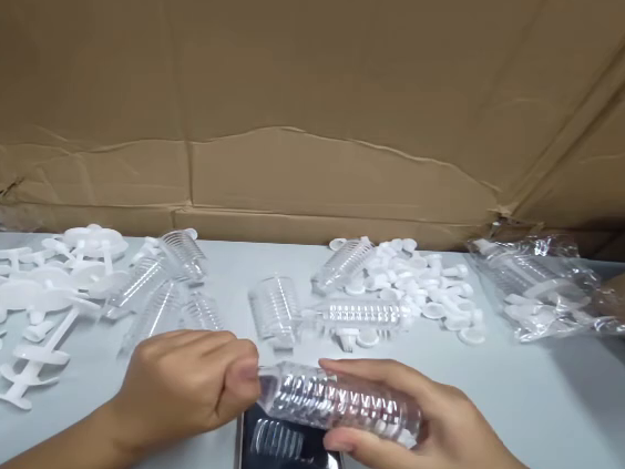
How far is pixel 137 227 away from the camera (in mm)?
461

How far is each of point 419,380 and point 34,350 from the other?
31.0 centimetres

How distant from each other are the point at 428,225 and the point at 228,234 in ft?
0.875

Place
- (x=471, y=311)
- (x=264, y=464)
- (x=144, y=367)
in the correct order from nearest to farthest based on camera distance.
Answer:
(x=144, y=367)
(x=264, y=464)
(x=471, y=311)

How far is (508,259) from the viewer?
48.8 centimetres

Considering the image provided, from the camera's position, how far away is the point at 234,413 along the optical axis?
6.88 inches

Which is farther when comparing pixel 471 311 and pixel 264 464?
pixel 471 311

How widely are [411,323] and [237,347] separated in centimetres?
23.3

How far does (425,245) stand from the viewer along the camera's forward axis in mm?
522

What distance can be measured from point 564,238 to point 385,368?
430 mm

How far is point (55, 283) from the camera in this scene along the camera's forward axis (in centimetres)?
33.6

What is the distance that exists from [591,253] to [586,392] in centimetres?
28.4

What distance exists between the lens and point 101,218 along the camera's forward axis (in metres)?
0.450

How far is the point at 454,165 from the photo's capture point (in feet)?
1.494

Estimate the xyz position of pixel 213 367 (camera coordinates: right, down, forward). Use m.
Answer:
(-0.054, 0.096, 0.176)

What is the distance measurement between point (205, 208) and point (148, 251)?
0.345ft

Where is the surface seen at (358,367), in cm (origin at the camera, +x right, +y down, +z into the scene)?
(2.6, 10.5, 20.7)

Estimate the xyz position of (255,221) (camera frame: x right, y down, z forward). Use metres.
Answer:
(-0.080, -0.022, 0.472)

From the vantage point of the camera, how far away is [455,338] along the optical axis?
1.256 feet

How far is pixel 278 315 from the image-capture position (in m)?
0.356

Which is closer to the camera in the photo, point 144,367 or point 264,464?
point 144,367

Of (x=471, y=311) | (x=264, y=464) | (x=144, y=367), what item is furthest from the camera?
(x=471, y=311)
